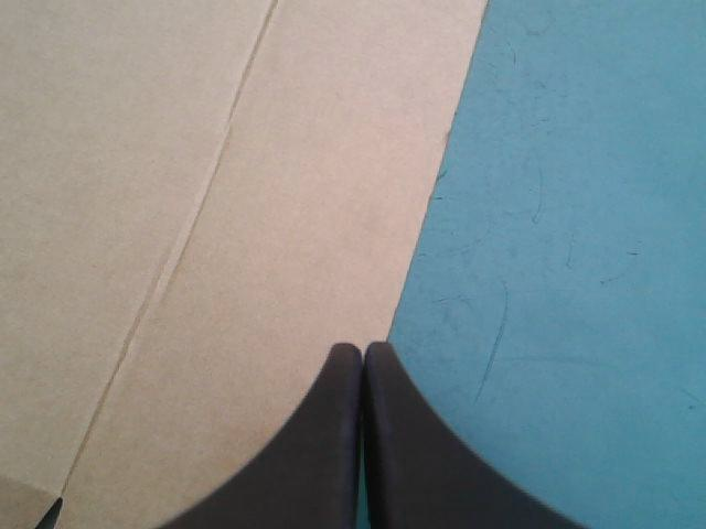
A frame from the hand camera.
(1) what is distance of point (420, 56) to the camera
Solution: Point (420, 56) sits about 0.267 m away.
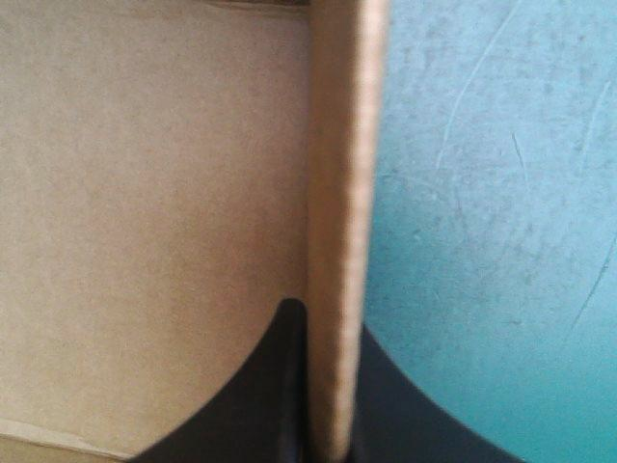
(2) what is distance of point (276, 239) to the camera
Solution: Point (276, 239) sits about 0.176 m away.
